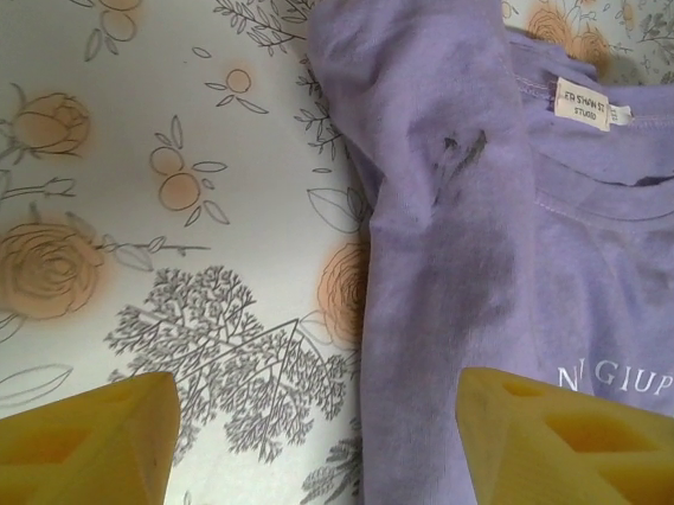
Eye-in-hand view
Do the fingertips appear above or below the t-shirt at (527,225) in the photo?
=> below
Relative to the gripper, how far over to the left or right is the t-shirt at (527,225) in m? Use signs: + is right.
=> 0.070
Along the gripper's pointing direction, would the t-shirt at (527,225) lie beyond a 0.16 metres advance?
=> nope
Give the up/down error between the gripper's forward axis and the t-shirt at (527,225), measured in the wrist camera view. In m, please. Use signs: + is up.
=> 0.004
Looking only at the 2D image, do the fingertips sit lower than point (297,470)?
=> nope
